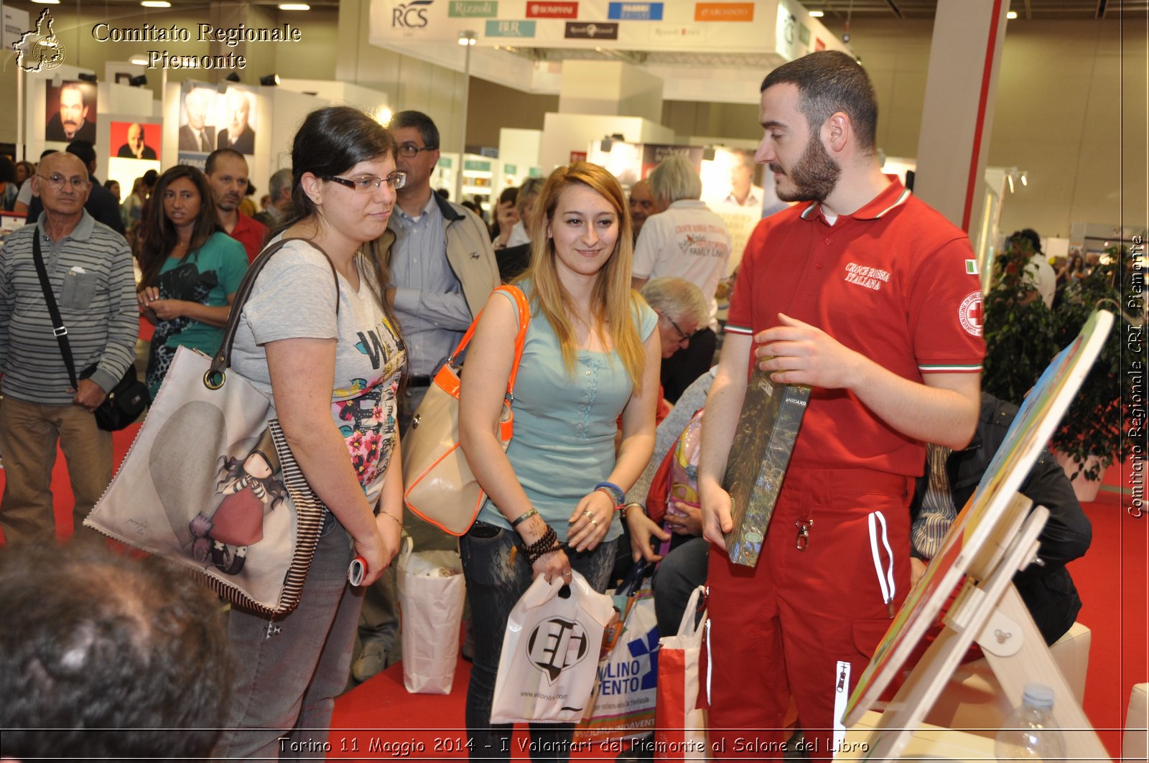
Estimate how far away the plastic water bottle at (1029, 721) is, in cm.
112.1
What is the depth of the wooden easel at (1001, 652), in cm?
110.3
